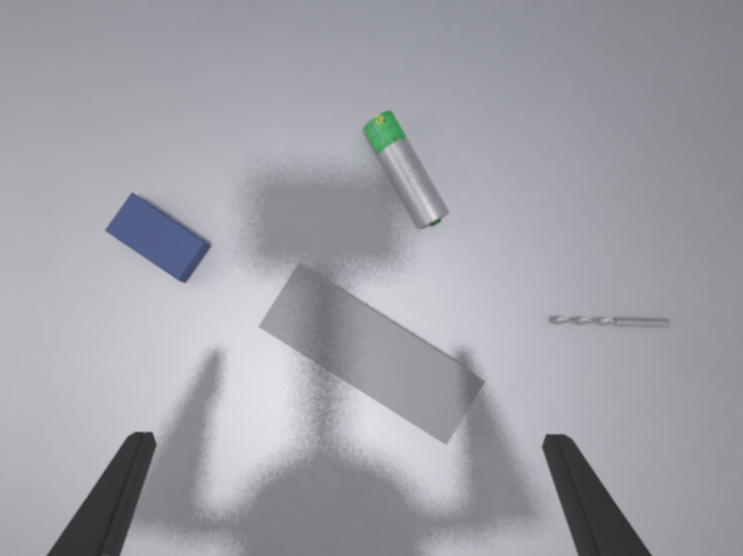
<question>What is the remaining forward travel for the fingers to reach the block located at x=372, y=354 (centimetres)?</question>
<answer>That'd be 8.3 centimeters.</answer>
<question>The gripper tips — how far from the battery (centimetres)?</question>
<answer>The gap is 13.6 centimeters.</answer>
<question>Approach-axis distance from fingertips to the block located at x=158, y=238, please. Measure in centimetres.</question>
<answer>Close to 11.4 centimeters.</answer>
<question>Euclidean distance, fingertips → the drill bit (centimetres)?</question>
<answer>The gap is 16.3 centimeters.</answer>
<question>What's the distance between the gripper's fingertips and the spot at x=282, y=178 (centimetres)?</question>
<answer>About 14.6 centimeters.</answer>
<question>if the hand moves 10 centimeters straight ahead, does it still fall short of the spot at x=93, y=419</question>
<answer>no</answer>
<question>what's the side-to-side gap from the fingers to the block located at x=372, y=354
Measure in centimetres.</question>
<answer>Around 1.1 centimeters right.</answer>
